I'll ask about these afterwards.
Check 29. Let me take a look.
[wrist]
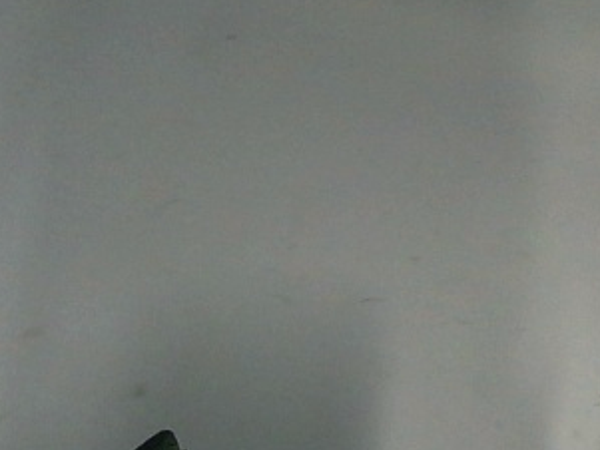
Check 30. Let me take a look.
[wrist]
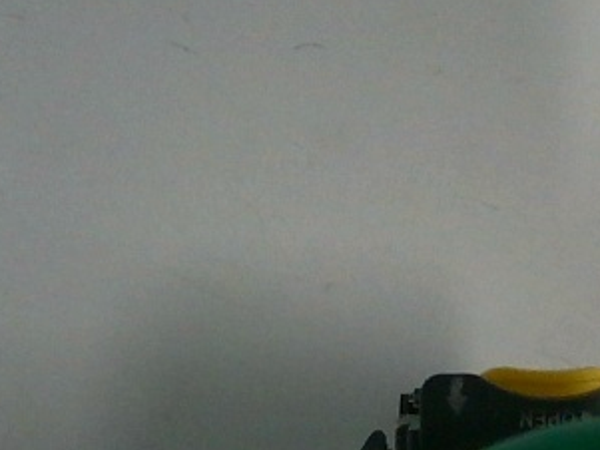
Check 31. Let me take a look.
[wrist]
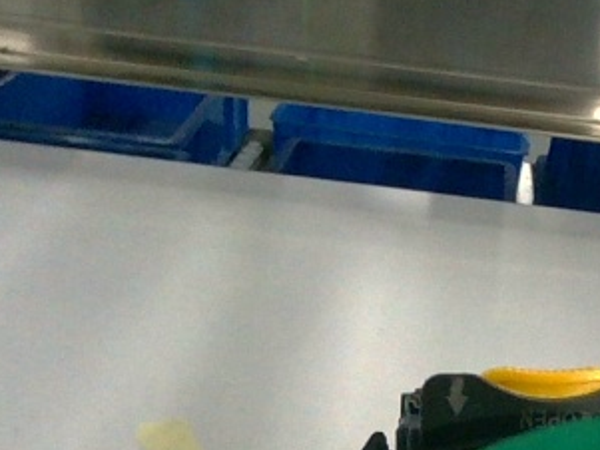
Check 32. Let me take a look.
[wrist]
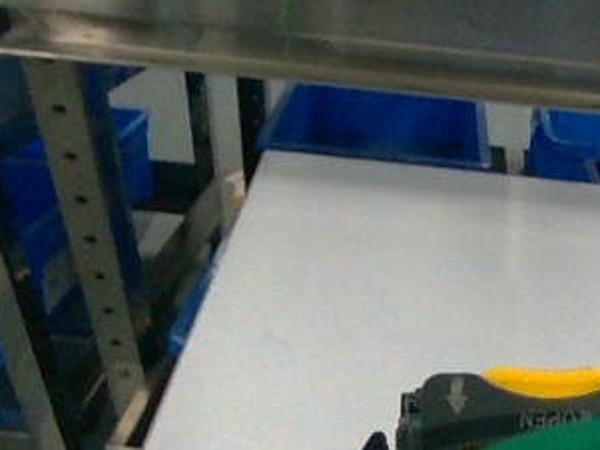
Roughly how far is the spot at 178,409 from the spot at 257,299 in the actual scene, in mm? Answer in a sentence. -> That's roughly 93 mm.
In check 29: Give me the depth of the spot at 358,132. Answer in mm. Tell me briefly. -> Roughly 172 mm.
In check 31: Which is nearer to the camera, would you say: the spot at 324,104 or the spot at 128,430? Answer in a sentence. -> That's the spot at 128,430.
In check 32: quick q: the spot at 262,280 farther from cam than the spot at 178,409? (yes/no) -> Yes.
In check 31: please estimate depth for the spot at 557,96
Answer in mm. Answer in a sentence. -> It's roughly 485 mm from the lens.
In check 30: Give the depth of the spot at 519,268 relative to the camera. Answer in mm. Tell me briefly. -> About 113 mm.
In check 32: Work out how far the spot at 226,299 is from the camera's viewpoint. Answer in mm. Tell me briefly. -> About 503 mm from the camera.
